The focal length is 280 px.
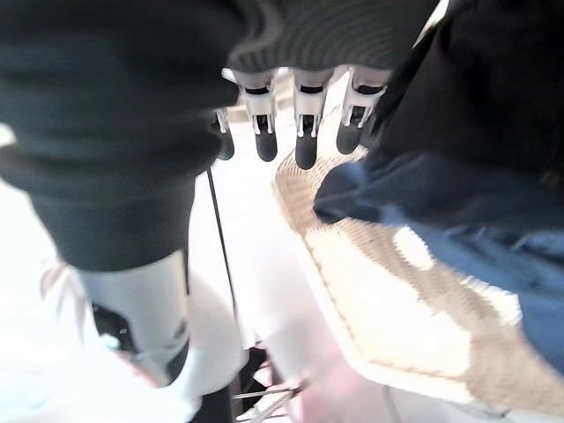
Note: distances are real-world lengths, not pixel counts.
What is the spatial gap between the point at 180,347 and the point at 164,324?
0.075 ft

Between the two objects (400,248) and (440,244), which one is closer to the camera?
(440,244)

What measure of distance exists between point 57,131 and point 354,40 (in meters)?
0.068

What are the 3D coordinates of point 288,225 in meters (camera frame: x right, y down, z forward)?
(0.029, 0.000, 0.405)

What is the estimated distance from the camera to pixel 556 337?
0.571 feet

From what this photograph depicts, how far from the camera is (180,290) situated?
0.094 meters

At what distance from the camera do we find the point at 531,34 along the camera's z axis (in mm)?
165

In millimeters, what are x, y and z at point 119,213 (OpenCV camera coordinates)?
(-36, -3, 68)

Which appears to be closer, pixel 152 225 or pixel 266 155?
pixel 152 225

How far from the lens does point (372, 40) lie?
0.068 metres

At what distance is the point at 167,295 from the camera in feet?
0.298

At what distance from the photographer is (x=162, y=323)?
3.77 inches

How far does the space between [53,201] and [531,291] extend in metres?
0.234

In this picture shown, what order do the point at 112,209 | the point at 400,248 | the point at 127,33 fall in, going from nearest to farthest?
the point at 127,33, the point at 112,209, the point at 400,248

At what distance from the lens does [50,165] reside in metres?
0.057

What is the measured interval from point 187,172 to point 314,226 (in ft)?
1.164

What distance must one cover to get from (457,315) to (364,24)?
35.2cm

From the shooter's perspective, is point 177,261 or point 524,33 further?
point 524,33

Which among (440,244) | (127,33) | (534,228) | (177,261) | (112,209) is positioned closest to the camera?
(127,33)

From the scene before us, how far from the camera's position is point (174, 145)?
0.063 meters

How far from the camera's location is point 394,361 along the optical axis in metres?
0.372

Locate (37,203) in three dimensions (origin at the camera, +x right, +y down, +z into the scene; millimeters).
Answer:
(-52, -5, 63)
